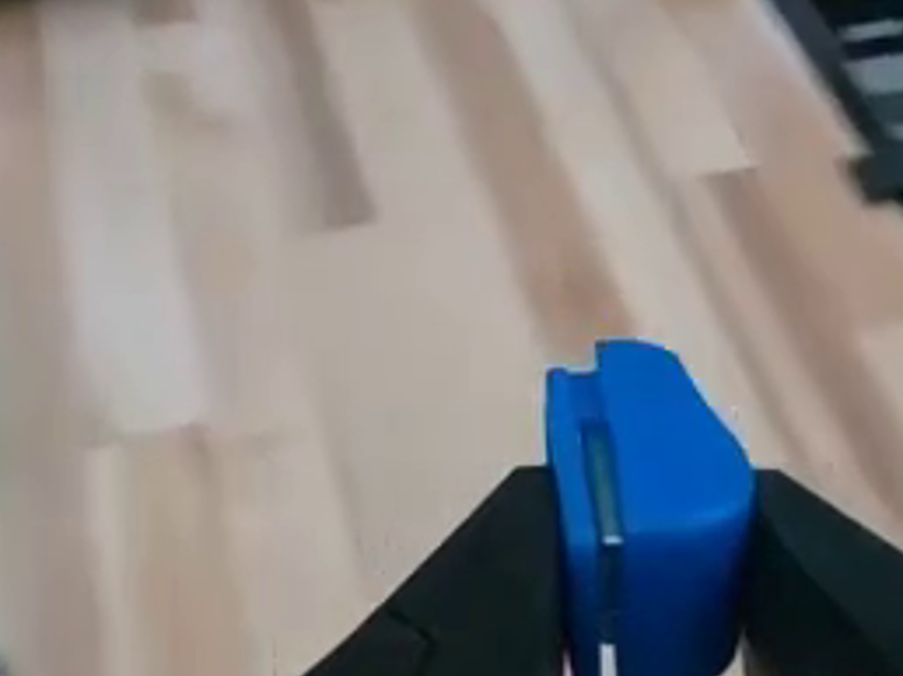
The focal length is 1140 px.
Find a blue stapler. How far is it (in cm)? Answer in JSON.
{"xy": [638, 520], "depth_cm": 8.9}
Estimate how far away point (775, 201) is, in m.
0.52
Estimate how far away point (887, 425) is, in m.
0.46
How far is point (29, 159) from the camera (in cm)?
51.4
